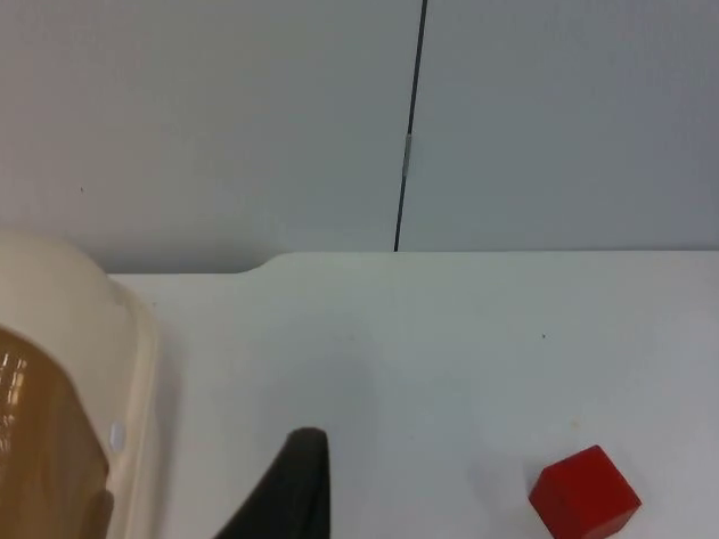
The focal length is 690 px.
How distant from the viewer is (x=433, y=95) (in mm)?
562

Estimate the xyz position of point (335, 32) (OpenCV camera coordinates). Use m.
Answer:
(-0.018, -0.174, 0.517)

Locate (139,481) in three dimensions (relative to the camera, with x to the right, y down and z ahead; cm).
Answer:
(-12.3, 11.9, 38.9)

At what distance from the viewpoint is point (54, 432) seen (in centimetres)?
33.2

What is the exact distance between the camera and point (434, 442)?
55.0cm

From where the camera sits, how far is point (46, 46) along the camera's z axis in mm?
517

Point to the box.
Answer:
[122, 372]

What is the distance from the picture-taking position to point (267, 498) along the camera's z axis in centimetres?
8.9

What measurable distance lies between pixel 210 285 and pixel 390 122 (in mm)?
230

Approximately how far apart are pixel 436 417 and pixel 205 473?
0.615 feet

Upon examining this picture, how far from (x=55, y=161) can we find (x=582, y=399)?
1.609 feet

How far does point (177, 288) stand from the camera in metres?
0.654

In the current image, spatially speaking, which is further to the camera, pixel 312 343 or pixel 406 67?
pixel 312 343

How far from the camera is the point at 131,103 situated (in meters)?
0.558

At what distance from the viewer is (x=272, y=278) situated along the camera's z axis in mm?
669

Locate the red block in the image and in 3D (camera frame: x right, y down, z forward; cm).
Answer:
(585, 492), at (15.3, 15.2, 47.2)

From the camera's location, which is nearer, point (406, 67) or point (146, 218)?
point (406, 67)

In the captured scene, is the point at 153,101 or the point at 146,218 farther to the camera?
the point at 146,218

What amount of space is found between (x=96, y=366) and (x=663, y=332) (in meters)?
0.501
